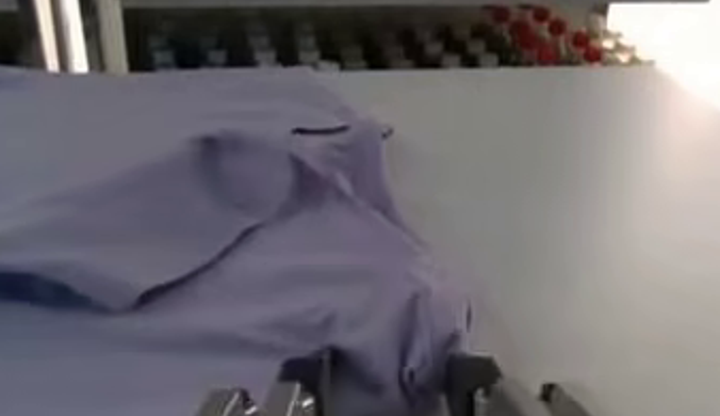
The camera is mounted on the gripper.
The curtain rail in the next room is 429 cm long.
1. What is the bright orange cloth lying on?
The cloth is actually a pale purple, and it's lying on a flat white surface.
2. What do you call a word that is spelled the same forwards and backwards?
It is called a palindrome.
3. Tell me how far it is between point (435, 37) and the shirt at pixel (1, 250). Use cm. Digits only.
103.5
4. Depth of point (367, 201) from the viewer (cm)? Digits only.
30.3
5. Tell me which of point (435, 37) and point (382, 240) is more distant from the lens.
point (435, 37)
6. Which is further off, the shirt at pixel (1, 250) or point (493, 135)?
point (493, 135)
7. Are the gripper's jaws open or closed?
They look open.
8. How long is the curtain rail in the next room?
The curtain rail in the next room is 429 cm long.
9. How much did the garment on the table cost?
I can't tell what it cost from a photo.
